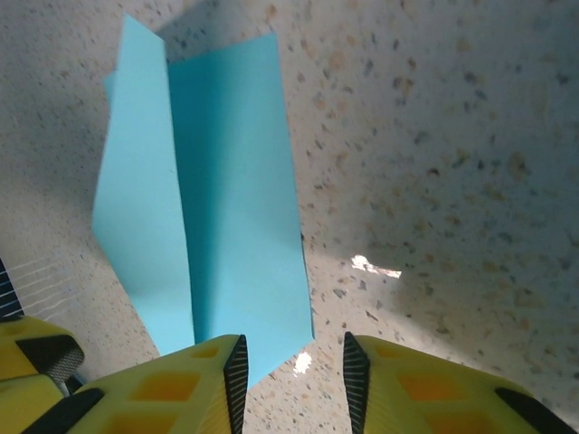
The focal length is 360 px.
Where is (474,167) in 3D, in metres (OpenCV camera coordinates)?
(0.039, -0.011, 0.075)

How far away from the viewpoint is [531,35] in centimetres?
6.2

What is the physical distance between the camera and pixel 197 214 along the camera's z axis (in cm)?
14.6

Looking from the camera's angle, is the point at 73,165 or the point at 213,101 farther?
the point at 73,165

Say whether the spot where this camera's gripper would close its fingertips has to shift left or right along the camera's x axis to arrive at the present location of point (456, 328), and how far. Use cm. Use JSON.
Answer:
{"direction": "right", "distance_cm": 4.1}

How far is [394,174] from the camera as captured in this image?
3.43 inches

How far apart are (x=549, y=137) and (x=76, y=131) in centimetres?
22.2

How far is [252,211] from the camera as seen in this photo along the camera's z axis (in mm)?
125

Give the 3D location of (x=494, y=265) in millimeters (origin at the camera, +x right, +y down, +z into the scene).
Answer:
(46, 10, 79)

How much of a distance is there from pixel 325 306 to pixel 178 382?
2.31 inches

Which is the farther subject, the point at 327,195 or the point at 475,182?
the point at 327,195

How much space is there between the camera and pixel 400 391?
63 millimetres

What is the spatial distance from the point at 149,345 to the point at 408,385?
0.215 m

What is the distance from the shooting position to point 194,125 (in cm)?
13.0

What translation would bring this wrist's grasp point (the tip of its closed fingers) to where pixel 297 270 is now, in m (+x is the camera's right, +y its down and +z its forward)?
(0.001, -0.018, 0.028)

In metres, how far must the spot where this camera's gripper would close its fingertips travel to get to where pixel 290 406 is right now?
0.075

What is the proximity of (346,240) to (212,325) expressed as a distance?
0.093 meters

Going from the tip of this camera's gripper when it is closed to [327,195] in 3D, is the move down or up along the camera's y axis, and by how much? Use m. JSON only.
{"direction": "up", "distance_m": 0.042}

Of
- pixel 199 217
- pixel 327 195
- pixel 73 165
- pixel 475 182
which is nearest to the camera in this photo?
pixel 475 182

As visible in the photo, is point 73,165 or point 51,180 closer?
point 73,165

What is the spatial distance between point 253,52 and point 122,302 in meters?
0.209

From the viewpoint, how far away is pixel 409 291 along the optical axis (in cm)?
9.5

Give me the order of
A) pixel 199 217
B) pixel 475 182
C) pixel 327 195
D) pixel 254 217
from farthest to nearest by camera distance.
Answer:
1. pixel 199 217
2. pixel 254 217
3. pixel 327 195
4. pixel 475 182

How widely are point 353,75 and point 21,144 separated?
0.984 ft

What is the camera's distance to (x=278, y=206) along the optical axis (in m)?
0.117

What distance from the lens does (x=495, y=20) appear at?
6.5 centimetres

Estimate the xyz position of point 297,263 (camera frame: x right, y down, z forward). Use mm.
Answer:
(2, 14, 119)
